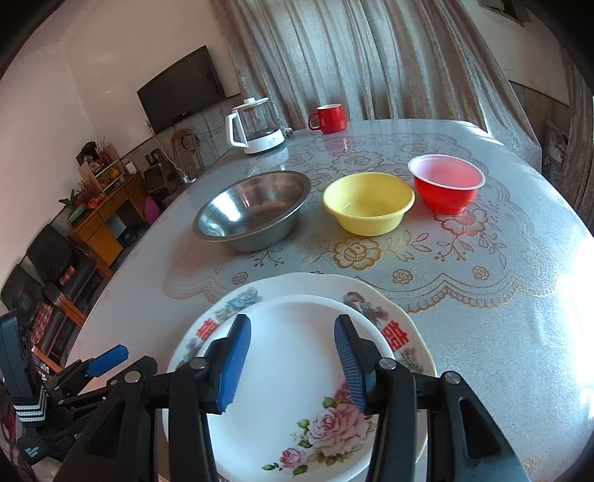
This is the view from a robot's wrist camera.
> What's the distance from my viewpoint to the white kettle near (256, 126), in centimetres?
60.2 centimetres
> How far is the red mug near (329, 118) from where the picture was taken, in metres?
0.600 metres
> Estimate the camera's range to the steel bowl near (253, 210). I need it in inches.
13.9 inches
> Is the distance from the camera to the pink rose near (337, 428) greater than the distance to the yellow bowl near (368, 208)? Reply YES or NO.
NO
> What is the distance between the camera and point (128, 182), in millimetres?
2196 millimetres
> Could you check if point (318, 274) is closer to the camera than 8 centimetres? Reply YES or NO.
NO
